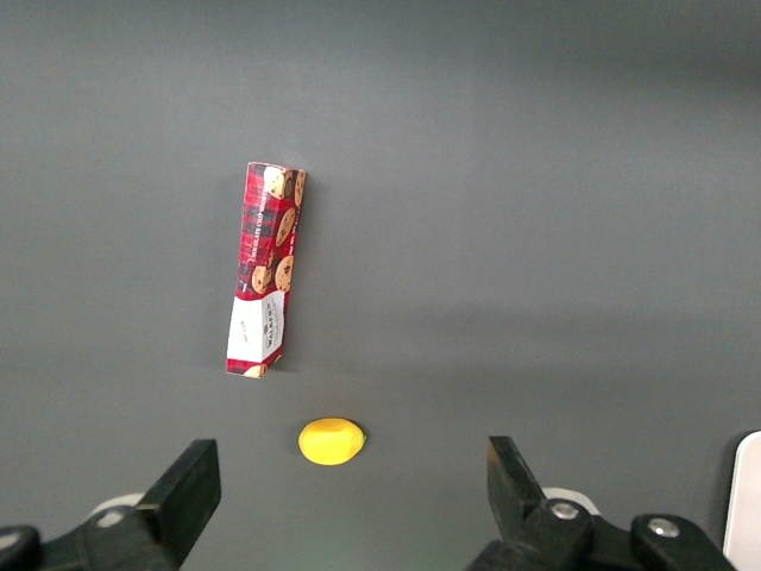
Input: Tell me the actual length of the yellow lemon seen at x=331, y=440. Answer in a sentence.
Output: End to end, the yellow lemon seen at x=331, y=440 spans about 8.3 cm.
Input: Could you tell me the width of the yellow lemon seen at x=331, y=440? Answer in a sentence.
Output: The breadth of the yellow lemon seen at x=331, y=440 is about 5.5 cm.
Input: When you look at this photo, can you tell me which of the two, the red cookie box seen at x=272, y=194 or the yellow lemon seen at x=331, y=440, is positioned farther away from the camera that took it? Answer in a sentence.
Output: Of the red cookie box seen at x=272, y=194 and the yellow lemon seen at x=331, y=440, the more distant from the viewpoint is the yellow lemon.
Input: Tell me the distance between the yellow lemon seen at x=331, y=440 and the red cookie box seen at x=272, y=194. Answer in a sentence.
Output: The yellow lemon seen at x=331, y=440 and the red cookie box seen at x=272, y=194 sit about 30.2 cm from each other.
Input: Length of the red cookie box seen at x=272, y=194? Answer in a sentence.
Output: The estimate for the length of the red cookie box seen at x=272, y=194 is 22.9 cm.
